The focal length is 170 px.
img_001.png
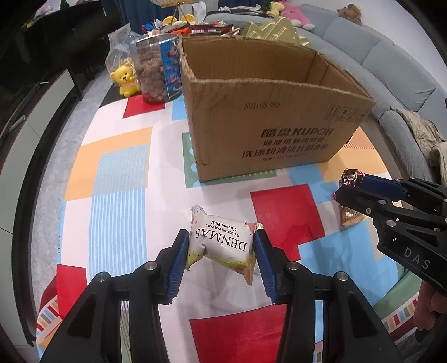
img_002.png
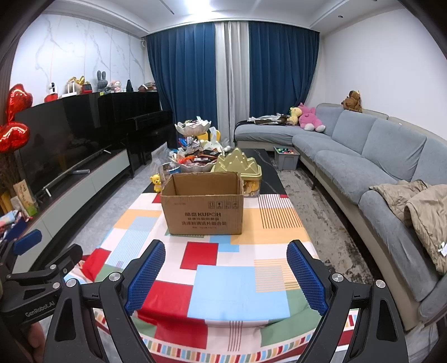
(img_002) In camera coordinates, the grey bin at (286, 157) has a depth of 1.882 m.
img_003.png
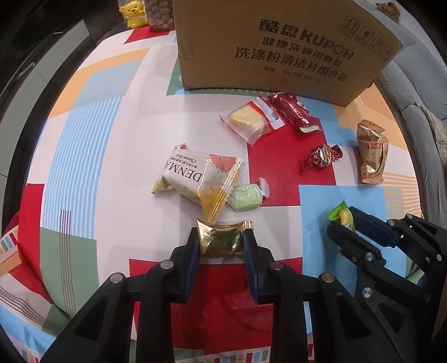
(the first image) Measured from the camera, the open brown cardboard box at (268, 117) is 0.143 m away.
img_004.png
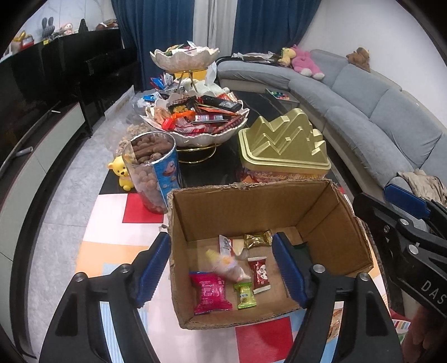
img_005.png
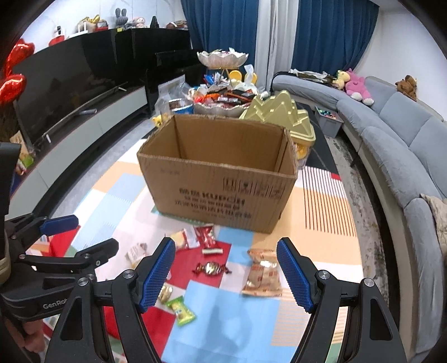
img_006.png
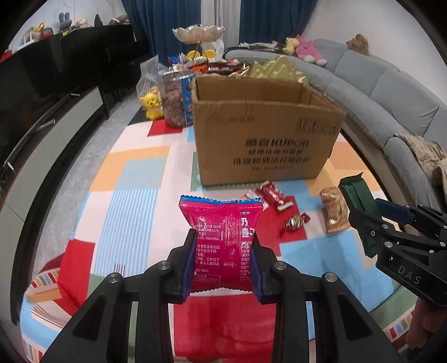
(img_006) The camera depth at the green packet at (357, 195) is 0.139 m.
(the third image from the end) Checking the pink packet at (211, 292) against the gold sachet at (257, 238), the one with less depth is the pink packet.
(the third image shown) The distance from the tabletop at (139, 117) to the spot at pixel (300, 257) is 0.212 m.
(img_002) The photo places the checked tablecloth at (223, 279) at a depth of 0.394 m.
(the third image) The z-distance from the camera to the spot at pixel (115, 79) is 0.175 m.
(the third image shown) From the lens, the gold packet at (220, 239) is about 0.113 m away.
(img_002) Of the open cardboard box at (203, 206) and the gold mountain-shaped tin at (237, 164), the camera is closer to the open cardboard box.
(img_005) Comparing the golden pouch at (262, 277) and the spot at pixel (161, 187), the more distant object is the spot at pixel (161, 187).
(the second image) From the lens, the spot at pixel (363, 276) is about 0.672 m away.
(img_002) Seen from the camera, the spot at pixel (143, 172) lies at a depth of 2.104 m.
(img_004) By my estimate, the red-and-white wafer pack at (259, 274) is 0.253 m from the camera.
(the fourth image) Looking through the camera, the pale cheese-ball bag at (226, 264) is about 0.256 m away.
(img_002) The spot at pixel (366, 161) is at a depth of 1.119 m.
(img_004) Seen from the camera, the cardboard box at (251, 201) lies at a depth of 0.228 m.
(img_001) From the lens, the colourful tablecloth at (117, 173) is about 0.241 m away.
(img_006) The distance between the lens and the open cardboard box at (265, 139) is 0.225 m.
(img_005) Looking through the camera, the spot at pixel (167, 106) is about 0.445 m away.
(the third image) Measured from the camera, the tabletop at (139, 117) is 0.158 m away.
